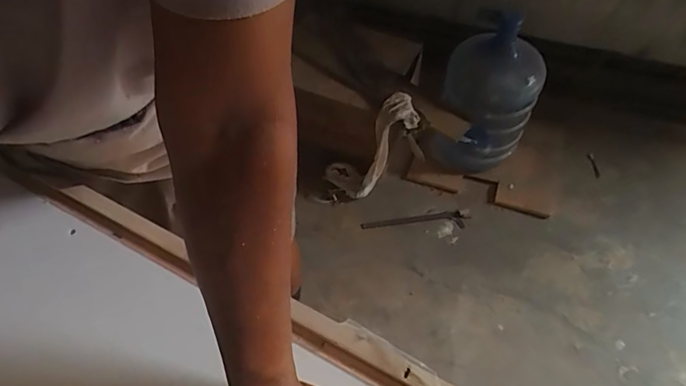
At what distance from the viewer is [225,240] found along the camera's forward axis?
0.971ft

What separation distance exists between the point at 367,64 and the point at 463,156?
46.0 cm

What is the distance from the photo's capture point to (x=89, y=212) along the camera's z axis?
53.7 cm

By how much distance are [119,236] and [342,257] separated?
90.6 centimetres

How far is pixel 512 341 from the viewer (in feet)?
4.144

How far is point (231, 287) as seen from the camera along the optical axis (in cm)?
31.0

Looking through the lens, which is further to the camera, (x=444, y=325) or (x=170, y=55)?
(x=444, y=325)

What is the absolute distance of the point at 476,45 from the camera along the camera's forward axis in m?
1.448

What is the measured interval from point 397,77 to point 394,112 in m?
0.208

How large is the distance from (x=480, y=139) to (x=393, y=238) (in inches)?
15.94

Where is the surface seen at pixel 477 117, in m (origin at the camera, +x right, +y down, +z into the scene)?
(0.416, -0.234, 1.430)

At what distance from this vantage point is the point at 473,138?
144.9 cm

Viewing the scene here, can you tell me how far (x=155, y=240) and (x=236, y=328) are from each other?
23.6cm

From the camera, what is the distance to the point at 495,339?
1.273m

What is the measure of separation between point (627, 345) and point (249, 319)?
128.9cm

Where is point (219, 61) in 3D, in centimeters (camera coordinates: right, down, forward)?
(-6.7, -7.2, 25.3)

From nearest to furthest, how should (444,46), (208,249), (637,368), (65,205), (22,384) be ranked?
(208,249) < (22,384) < (65,205) < (637,368) < (444,46)

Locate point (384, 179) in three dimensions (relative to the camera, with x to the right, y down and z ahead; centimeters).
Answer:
(14.5, -4.7, 161.6)

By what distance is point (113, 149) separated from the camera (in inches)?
19.39

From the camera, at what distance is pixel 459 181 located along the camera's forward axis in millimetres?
1549

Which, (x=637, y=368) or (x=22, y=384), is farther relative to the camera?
(x=637, y=368)

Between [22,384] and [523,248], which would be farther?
[523,248]

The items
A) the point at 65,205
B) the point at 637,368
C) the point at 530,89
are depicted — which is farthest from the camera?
the point at 530,89
